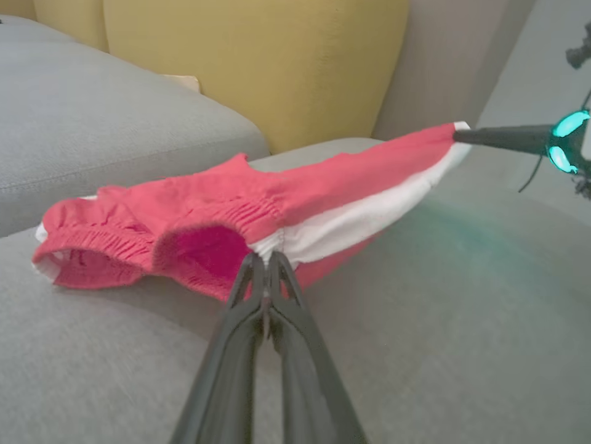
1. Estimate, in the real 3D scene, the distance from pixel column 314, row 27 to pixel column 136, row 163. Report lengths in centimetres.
41.3
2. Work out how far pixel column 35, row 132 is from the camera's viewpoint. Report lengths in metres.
0.408
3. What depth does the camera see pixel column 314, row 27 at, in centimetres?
57.9
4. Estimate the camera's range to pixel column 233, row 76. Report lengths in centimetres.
74.4
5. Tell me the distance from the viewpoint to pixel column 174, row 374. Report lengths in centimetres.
15.1
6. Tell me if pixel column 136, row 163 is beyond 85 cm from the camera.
Nope.
